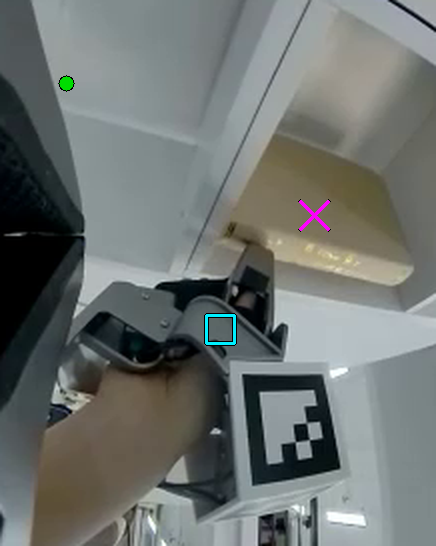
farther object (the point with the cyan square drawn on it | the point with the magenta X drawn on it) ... point with the magenta X drawn on it
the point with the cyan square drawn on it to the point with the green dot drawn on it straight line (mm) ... 428
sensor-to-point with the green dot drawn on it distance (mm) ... 363
